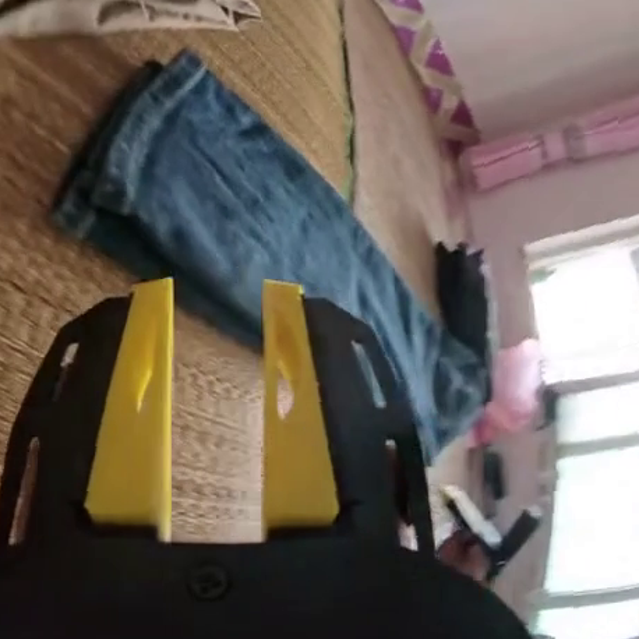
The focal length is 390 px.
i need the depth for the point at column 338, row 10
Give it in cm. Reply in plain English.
From where the picture was taken, the point at column 338, row 10 is about 98.1 cm away.
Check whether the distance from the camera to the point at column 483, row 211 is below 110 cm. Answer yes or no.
no
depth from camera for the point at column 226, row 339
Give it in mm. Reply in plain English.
The point at column 226, row 339 appears at a camera distance of 351 mm.
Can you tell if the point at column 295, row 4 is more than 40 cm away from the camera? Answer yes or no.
yes
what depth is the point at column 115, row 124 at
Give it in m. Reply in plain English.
The distance from the camera to the point at column 115, row 124 is 0.250 m.
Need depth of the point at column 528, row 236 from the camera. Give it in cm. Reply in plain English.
The distance from the camera to the point at column 528, row 236 is 239.4 cm.
